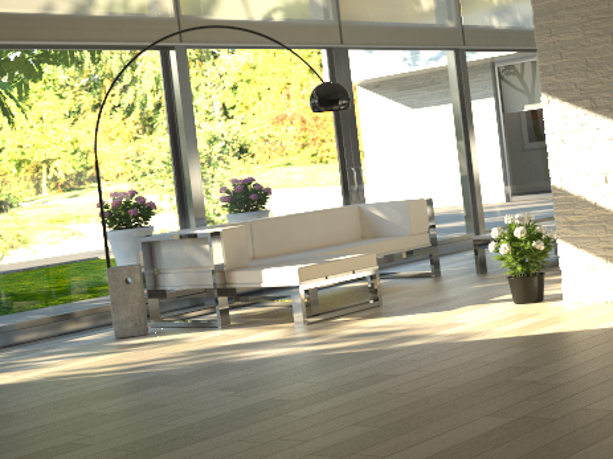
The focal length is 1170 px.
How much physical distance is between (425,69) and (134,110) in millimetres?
3573

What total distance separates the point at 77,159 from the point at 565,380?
5026 mm

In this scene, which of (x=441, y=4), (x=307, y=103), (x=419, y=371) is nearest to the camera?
(x=419, y=371)

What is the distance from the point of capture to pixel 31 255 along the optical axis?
8.49 m

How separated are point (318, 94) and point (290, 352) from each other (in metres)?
2.17

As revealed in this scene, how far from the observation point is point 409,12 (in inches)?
449

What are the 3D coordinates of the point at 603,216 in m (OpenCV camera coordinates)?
(1.74, -0.08, 6.77)

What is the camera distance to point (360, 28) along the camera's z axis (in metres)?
10.9

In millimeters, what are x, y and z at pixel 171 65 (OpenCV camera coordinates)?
(-1059, -1299, 9374)

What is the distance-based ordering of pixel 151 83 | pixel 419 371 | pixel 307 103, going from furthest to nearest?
1. pixel 307 103
2. pixel 151 83
3. pixel 419 371

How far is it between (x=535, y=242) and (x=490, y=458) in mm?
3602

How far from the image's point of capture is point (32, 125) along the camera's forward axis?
8.54m

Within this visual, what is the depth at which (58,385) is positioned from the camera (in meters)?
6.32

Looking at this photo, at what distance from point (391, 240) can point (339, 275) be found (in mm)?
1540

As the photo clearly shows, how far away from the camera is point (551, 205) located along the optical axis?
524 inches

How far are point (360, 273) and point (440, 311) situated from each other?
0.76 meters

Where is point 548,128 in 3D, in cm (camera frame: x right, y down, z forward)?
(146, -61, 696)

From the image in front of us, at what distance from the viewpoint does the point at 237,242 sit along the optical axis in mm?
8080

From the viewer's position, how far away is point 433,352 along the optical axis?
19.1ft

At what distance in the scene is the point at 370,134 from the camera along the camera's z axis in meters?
11.0

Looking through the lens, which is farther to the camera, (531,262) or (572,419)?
(531,262)

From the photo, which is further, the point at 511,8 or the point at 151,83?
the point at 511,8

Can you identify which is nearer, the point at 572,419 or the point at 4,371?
the point at 572,419
